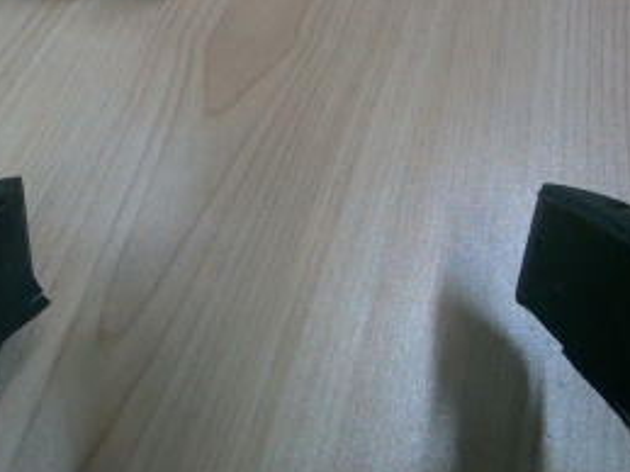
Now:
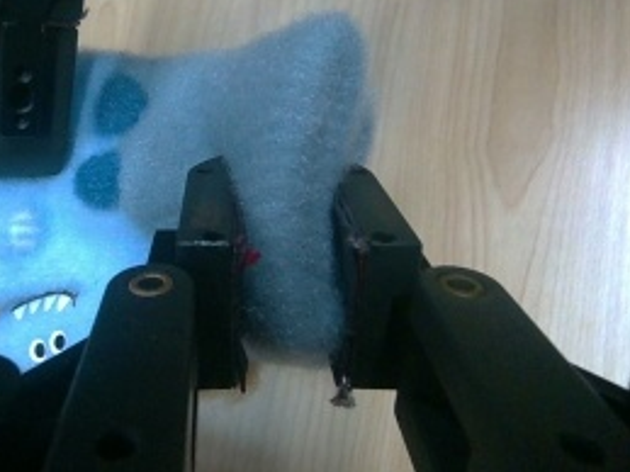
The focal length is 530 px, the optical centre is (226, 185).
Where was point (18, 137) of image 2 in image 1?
moved
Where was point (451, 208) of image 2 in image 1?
[133, 103]
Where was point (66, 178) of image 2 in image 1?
out of view
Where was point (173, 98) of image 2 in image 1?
moved
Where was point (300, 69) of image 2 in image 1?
moved
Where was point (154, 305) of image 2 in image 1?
on the gripper
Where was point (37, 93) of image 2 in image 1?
moved
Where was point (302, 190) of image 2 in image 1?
moved
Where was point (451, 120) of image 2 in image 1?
[175, 4]
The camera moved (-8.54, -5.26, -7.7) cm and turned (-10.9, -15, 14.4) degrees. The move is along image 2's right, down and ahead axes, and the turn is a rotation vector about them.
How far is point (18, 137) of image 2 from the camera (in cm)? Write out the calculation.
Match in image 1: it moved, so can't triangulate
Depth ~ 9.9 cm
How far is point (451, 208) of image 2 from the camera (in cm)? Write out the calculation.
Match in image 1: (133, 103)
Lens distortion: small
Corrected for the turn = (133, 103) rotated by (10.9, 15, -14.4) degrees = (240, 8)
Disparity in x = 240 - 451 = -211 px
Pixels from centre = 240 - 226 = 14 px
Depth = (focal length * move right - pixels from centre * move ahead) / disparity = (530 * (-8.54) - 14 * (-7.7)) / (-211) = (-4526.2 - (-107.8)) / (-211) = -4418.4 / (-211) = 20.9 cm
